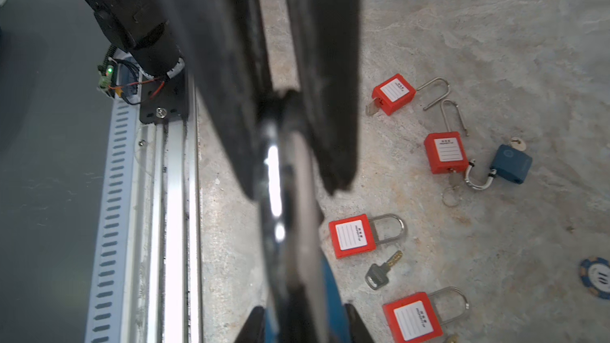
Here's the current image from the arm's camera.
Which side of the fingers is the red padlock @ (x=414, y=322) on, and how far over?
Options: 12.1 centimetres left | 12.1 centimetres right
12.1 centimetres right
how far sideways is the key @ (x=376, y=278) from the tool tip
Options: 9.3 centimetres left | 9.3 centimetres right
9.3 centimetres right
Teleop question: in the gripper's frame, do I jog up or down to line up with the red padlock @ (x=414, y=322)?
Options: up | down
down
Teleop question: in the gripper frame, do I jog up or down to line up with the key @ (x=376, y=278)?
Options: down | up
down
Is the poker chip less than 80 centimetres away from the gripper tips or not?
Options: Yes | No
Yes
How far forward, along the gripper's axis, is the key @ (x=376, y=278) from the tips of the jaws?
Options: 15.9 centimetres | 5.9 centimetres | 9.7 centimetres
15.9 centimetres
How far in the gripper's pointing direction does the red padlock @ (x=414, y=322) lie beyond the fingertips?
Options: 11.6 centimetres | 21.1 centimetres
11.6 centimetres
